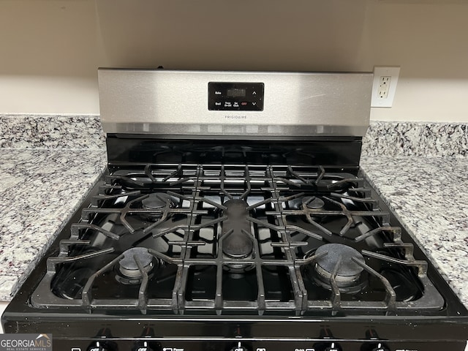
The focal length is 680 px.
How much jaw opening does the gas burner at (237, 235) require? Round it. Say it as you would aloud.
Six centimetres
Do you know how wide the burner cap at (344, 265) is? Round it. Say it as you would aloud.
Ten centimetres
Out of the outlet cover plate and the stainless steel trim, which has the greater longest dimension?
The stainless steel trim
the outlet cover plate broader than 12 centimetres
No
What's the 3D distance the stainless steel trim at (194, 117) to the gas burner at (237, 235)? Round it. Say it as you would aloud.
Forty-one centimetres
